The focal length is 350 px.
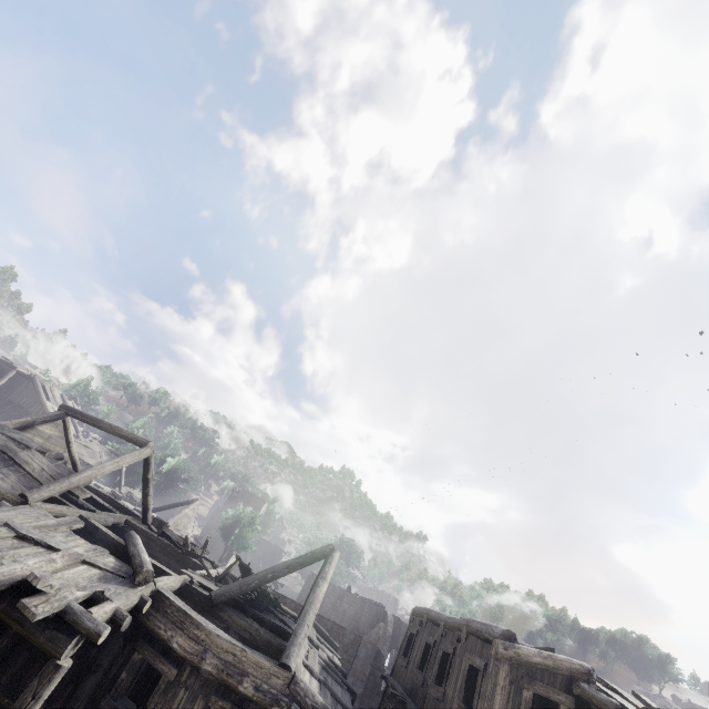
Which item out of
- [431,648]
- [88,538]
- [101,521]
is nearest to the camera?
[88,538]

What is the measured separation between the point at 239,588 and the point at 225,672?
318cm

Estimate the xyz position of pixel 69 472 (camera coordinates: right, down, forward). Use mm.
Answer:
(-10417, 4308, 12945)

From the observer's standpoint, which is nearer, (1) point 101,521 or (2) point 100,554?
(2) point 100,554

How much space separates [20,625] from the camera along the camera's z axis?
7477mm

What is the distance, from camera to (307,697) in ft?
29.4

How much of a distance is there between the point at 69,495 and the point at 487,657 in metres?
16.5

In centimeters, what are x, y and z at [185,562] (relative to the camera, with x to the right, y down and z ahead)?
(-744, 914, 1560)

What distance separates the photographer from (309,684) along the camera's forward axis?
10055mm

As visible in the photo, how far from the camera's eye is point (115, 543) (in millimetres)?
12328

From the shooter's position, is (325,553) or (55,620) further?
(325,553)

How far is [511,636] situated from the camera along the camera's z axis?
952 cm

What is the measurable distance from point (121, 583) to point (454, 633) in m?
10.5

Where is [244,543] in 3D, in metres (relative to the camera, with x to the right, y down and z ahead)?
(-13.14, 22.51, 42.25)

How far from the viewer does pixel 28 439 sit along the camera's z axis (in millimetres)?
13398

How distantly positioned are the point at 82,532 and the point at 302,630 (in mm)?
8502

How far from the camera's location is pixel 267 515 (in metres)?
57.9

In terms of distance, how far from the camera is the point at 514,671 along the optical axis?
9023 millimetres

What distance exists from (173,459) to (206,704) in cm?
4225

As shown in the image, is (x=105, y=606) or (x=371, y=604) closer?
(x=105, y=606)

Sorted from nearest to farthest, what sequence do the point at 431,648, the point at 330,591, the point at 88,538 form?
1. the point at 88,538
2. the point at 431,648
3. the point at 330,591

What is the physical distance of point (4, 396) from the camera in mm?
36312

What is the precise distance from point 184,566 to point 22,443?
8065 millimetres
